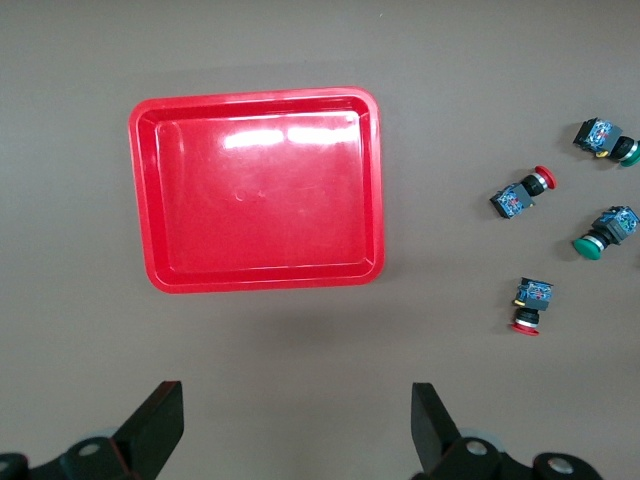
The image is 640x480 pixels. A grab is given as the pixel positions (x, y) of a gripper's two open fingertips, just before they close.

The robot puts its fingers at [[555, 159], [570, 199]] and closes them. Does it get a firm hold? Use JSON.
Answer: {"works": false, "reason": "misses"}

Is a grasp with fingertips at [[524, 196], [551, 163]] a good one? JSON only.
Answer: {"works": false, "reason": "finger_hits_object"}

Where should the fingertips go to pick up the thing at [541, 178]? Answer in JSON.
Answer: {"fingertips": [[509, 175], [530, 209]]}

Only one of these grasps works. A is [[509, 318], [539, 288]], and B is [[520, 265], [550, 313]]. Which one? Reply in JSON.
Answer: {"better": "B", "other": "too_narrow"}

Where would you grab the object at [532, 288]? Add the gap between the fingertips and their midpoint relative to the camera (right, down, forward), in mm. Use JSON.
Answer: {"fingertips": [[499, 308], [551, 309]], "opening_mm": 77, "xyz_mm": [294, 94, 559]}

